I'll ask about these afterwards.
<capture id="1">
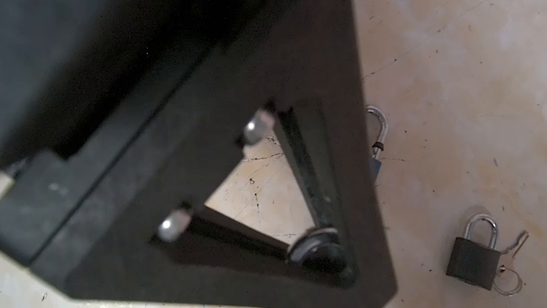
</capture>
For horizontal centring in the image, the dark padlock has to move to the left.
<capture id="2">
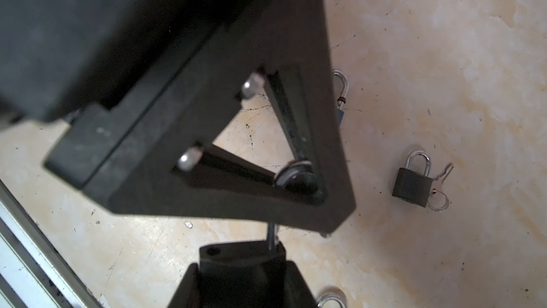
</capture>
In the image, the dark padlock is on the right.
